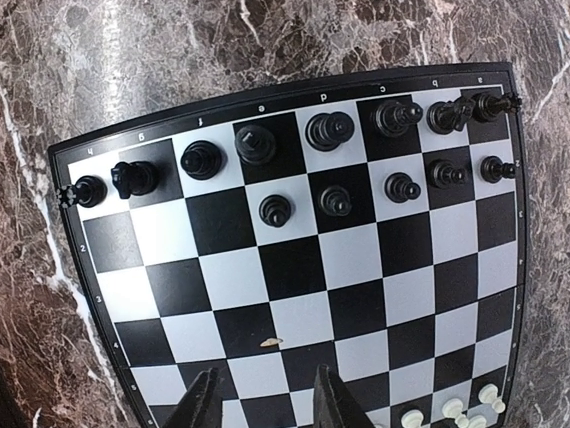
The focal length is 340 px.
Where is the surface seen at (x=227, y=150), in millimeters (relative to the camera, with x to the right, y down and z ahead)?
(-28, -31, 166)

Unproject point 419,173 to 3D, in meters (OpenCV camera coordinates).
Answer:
(0.072, -0.021, 0.173)

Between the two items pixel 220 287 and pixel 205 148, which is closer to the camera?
pixel 205 148

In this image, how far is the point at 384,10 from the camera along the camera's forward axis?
0.173 metres

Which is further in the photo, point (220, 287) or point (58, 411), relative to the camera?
point (58, 411)

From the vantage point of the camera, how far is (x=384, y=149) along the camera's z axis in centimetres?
17.0

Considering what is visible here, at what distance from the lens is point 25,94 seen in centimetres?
16.8

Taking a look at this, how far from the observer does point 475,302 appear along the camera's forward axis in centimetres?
18.8

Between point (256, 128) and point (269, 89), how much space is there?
1.01 inches

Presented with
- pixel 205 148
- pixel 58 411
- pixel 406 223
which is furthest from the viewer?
pixel 58 411

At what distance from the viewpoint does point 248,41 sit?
0.173 meters

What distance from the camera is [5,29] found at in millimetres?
158

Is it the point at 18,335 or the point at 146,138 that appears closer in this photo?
the point at 146,138

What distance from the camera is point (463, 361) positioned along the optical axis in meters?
0.196

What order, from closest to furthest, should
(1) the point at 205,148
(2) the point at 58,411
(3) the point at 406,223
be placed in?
1. (1) the point at 205,148
2. (3) the point at 406,223
3. (2) the point at 58,411

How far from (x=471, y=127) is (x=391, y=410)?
0.607ft

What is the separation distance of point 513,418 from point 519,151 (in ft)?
0.805

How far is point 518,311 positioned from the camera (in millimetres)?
192

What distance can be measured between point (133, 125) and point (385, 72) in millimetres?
134

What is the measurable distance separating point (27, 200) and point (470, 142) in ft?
0.899

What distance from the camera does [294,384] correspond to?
19.0 cm

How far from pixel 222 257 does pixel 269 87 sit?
90 millimetres

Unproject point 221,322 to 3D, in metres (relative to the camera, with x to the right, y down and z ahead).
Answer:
(-0.035, 0.060, 0.181)
